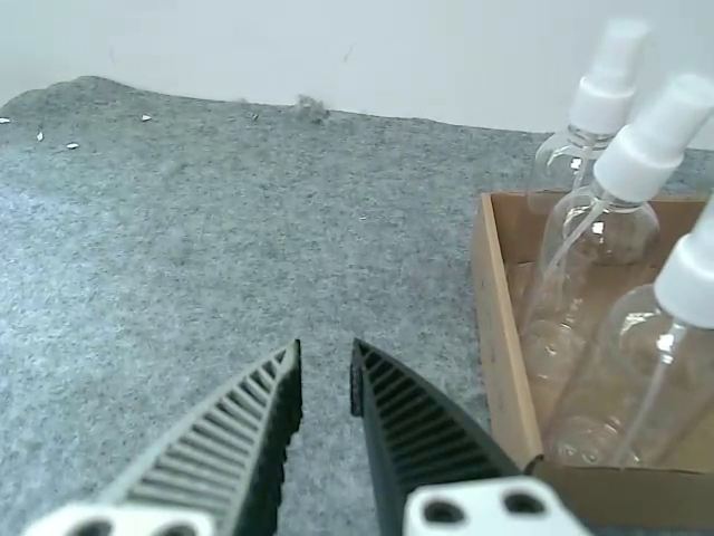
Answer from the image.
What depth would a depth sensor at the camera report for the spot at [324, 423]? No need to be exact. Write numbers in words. twenty-four centimetres
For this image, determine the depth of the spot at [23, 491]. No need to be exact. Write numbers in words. twenty-one centimetres
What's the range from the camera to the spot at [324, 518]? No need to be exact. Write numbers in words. twenty-one centimetres
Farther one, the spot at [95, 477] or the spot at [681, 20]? the spot at [681, 20]
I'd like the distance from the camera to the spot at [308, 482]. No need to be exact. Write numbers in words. twenty-two centimetres
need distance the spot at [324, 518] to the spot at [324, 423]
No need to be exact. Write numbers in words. four centimetres
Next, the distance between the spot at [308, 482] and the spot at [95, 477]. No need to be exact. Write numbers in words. nine centimetres
